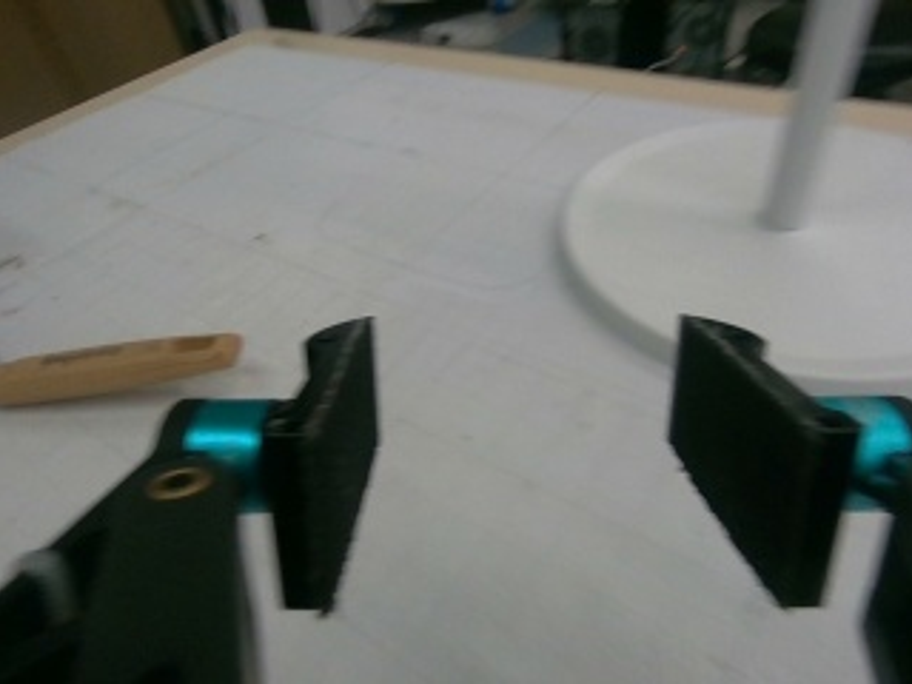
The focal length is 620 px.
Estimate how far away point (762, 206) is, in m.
0.30
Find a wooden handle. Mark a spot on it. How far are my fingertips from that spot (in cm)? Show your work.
Where the fingertips would meet: pixel (510, 377), depth ≈ 11.2 cm
Wooden handle: pixel (106, 369), depth ≈ 25.3 cm
Ahead = object depth - fingertip depth = 25.3 - 11.2 = 14.1 cm
Right of the fingertips ≈ -15.4 cm
Down from the fingertips ≈ 0.5 cm
Distance = sqrt(ahead^2 + right^2 + down^2) = sqrt(14.1^2 + (-15.4)^2 + 0.5^2) = 20.9 cm
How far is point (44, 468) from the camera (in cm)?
24.7
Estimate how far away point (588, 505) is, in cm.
20.7
